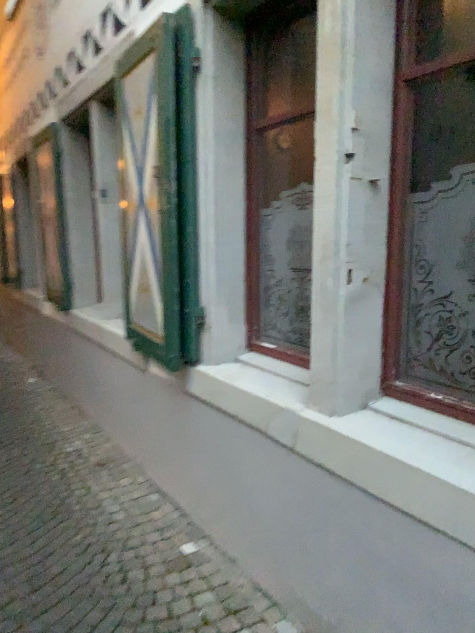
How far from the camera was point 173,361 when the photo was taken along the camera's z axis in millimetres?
2355

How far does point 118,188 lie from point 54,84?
1757 mm

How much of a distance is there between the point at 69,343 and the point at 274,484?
9.88ft

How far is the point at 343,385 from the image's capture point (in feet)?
5.39

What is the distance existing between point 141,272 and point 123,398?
1.02m

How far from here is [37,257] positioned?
463cm

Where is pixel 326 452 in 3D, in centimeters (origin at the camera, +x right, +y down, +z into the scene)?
(27, 44, 160)

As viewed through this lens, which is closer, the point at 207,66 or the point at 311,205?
the point at 311,205

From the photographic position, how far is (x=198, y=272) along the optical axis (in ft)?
7.49

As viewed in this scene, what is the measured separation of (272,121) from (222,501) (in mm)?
1689

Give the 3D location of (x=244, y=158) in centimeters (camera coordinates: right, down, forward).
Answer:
(4, -67, 233)

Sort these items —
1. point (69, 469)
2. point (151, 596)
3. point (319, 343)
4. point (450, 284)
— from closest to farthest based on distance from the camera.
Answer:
1. point (450, 284)
2. point (319, 343)
3. point (151, 596)
4. point (69, 469)

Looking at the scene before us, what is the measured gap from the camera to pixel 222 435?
2.16 meters

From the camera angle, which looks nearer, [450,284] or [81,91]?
[450,284]

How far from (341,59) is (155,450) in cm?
210

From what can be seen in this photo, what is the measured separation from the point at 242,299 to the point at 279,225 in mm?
411

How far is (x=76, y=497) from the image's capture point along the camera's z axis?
2879 mm

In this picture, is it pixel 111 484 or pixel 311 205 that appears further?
pixel 111 484

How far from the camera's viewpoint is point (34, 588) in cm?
214

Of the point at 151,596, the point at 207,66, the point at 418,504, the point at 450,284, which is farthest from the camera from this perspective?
the point at 207,66

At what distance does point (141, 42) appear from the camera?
92.3 inches

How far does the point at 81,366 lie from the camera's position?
4016 millimetres

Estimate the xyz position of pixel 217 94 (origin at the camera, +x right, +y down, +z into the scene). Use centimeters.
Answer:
(-8, -91, 221)
